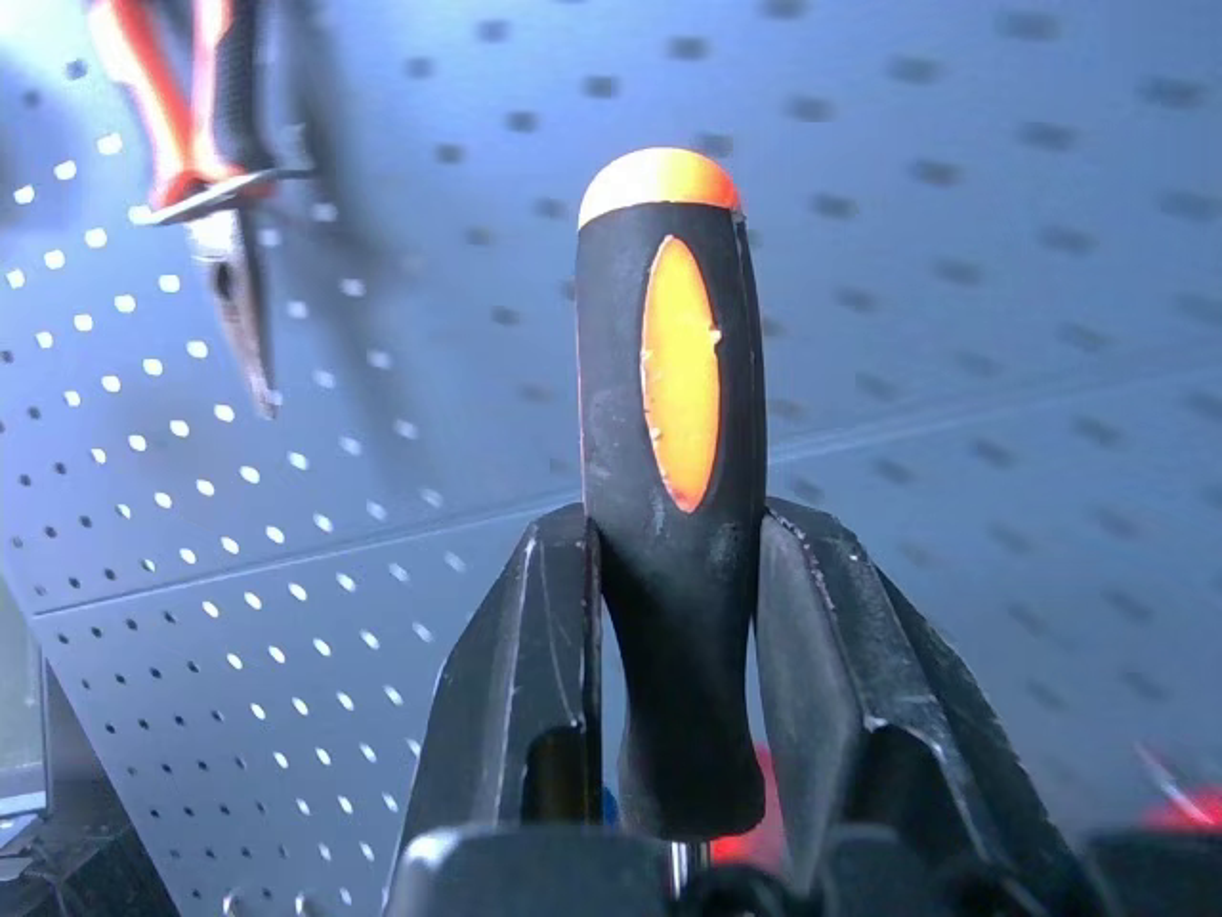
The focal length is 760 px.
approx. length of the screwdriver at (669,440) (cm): 8.9
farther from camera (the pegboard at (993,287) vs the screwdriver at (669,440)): pegboard
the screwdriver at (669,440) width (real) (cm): 2.2
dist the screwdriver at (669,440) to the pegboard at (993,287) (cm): 14.8
